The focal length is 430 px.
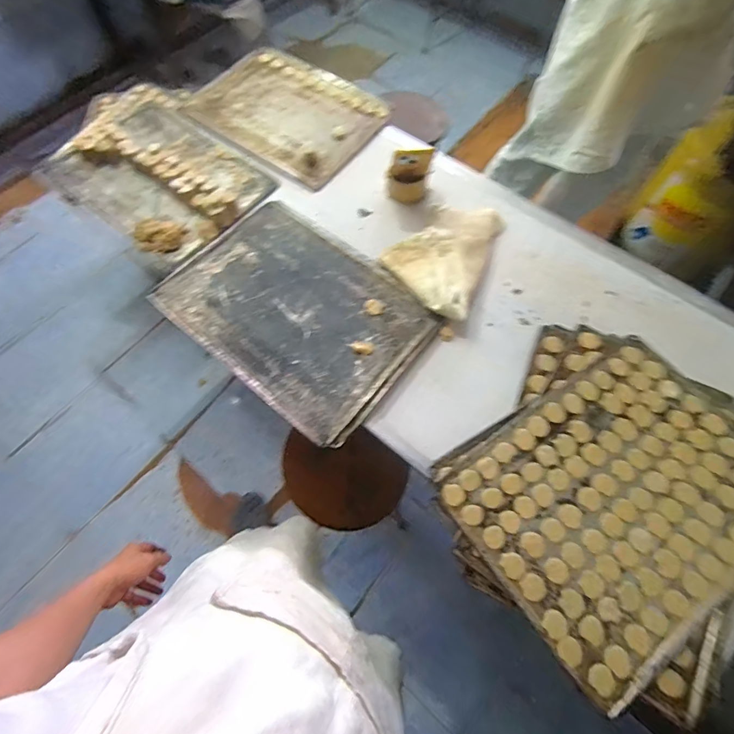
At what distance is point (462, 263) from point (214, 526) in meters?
1.115

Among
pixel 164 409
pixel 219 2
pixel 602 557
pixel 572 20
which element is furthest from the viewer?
pixel 219 2

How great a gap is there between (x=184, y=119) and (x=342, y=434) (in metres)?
0.908

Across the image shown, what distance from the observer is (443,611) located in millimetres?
1366

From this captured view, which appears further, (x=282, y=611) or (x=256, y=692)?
(x=282, y=611)

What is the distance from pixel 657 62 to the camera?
0.836m

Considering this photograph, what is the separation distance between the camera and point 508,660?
1360 mm

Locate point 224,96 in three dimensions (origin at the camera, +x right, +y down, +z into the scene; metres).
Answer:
(-0.375, -0.713, 1.066)

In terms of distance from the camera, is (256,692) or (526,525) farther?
(526,525)

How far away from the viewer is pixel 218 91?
106.6cm

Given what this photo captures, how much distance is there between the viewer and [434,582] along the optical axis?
1.366 m

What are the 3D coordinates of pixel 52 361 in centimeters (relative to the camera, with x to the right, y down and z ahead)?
(-128.0, -2.7, 168.4)

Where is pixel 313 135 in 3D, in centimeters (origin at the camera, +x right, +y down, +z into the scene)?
(-13.2, -56.7, 100.3)

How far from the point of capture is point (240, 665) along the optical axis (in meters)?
0.334

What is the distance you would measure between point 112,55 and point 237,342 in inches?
90.23

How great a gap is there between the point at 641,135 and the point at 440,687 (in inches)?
61.78

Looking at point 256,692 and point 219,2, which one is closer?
point 256,692

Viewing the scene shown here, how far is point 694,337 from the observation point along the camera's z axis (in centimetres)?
83.6

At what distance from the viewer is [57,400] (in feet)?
5.323

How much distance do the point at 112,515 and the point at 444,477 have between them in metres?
1.242

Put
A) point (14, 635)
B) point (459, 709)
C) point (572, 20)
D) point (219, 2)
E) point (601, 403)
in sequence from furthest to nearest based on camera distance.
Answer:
point (219, 2) → point (459, 709) → point (572, 20) → point (601, 403) → point (14, 635)

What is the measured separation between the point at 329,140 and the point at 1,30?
66.66 inches

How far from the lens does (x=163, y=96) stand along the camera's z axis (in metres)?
1.384
